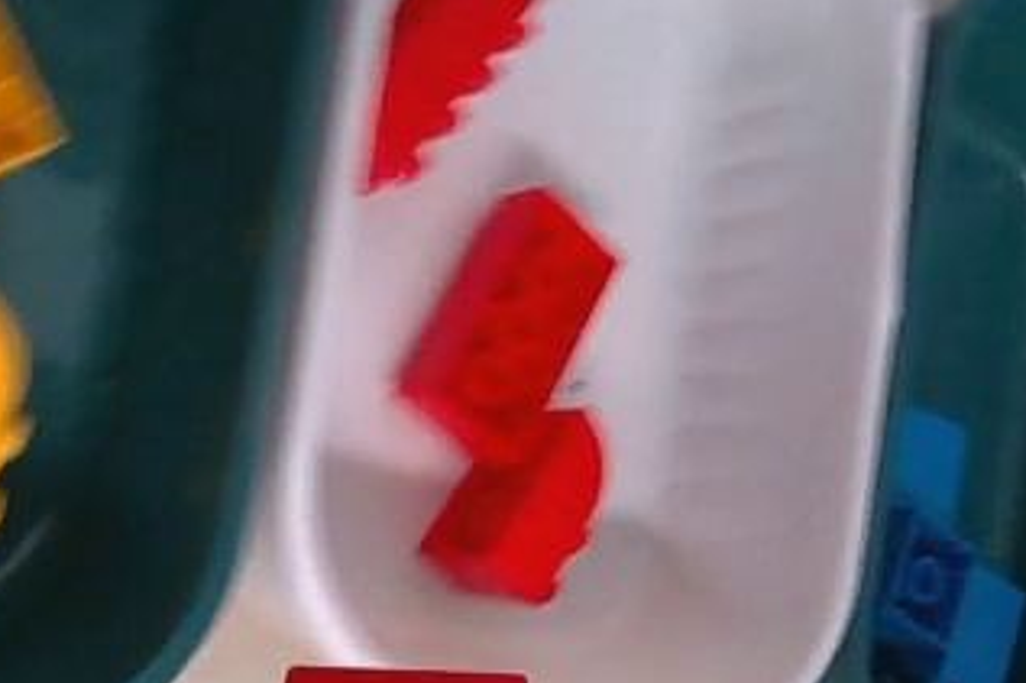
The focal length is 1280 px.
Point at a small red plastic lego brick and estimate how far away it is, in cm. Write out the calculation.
Location: (509, 322)
Opposite edges: (452, 436), (571, 214)
Size in pixels = sqrt((571 - 452)**2 + (436 - 214)**2) = 252 px
Physical size ~ 6.5 cm
Depth = focal length * physical size / size in pixels = 1280 * 6.5 / 252 = 33.0 cm
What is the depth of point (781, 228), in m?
0.349
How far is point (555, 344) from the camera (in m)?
0.322
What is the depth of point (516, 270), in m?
0.319
